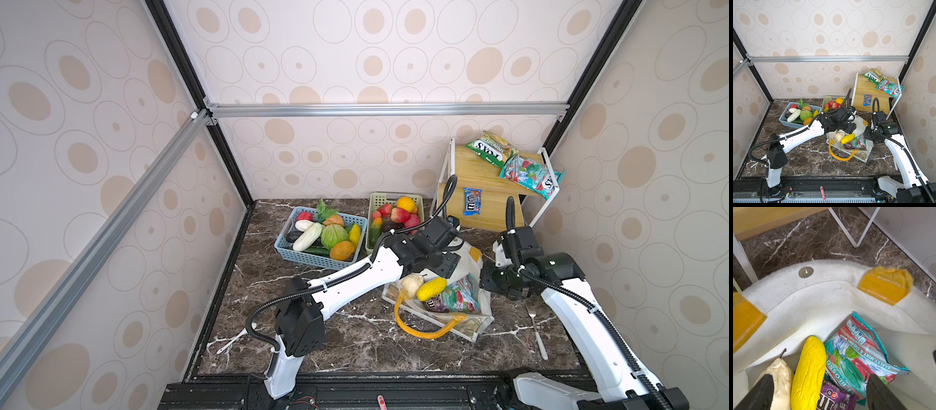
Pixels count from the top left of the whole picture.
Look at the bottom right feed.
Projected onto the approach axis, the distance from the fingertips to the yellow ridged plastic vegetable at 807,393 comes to 6.7 centimetres.
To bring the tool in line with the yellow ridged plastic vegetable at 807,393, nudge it left.
